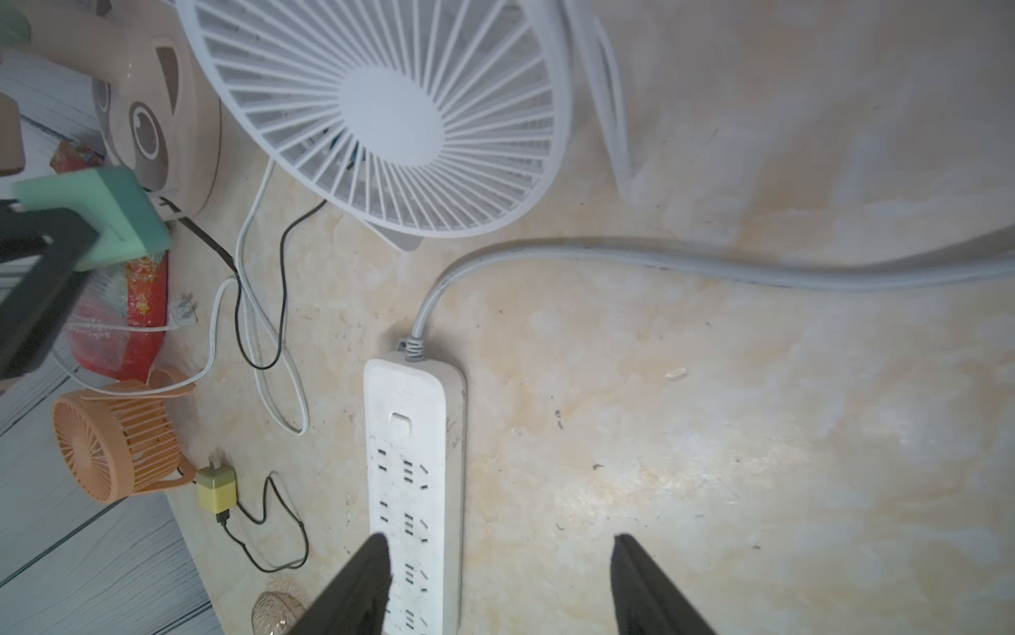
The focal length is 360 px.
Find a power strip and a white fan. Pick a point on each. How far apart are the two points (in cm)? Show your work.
Power strip: at (414, 393), depth ≈ 22.9 cm
White fan: at (407, 102), depth ≈ 11.8 cm
Gap in the image plane ≈ 11.2 cm
Depth gap = 22.9 - 11.8 = 11.1 cm
Total distance = √(gap in the image plane² + depth gap²) = √(11.2² + 11.1²) = 15.8 cm
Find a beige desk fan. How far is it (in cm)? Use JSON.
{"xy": [118, 442], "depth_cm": 38.3}
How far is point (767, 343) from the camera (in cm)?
16.0
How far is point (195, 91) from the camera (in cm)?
29.5
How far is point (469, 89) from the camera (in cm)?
11.2
